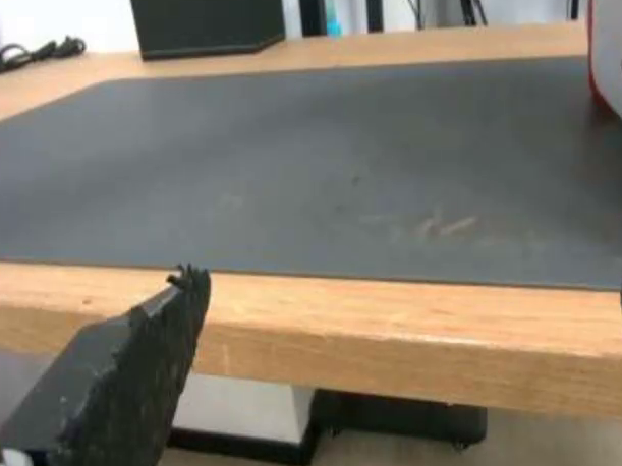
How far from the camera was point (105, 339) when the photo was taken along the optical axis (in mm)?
98

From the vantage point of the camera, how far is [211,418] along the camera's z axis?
133.0 cm

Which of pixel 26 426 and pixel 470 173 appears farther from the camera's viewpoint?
pixel 470 173

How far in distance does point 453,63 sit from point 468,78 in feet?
0.23

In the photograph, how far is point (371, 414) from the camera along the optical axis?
4.176 feet

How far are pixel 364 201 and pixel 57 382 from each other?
0.23m

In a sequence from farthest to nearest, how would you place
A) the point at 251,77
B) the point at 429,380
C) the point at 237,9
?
the point at 237,9
the point at 251,77
the point at 429,380

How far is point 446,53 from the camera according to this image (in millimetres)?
608

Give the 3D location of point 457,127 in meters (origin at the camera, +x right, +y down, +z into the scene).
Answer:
(0.116, -0.062, 0.380)

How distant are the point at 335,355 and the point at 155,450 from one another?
0.408 ft

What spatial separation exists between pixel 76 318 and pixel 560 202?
0.855 ft

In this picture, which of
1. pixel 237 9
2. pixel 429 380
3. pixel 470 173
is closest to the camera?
pixel 429 380

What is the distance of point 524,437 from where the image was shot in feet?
3.82

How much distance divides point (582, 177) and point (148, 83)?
22.04 inches

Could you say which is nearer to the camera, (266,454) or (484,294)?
(484,294)

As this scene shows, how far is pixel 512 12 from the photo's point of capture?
8.854 ft

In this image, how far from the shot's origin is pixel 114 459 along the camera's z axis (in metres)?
0.09

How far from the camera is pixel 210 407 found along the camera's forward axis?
1.32m

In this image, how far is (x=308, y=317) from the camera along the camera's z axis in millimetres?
224

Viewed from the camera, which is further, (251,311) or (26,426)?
(251,311)

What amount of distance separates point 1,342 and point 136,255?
0.08m

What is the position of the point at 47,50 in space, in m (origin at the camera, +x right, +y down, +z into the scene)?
(-0.464, -0.242, 0.975)

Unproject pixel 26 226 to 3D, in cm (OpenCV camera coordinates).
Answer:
(-18.4, -0.2, 35.2)
